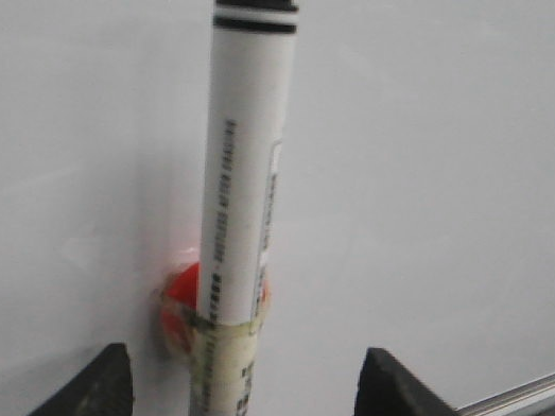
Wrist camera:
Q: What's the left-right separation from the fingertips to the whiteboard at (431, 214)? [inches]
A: 2.3 inches to the right
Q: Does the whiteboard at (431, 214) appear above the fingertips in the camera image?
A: yes
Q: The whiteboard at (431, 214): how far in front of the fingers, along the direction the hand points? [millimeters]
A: roughly 61 millimeters
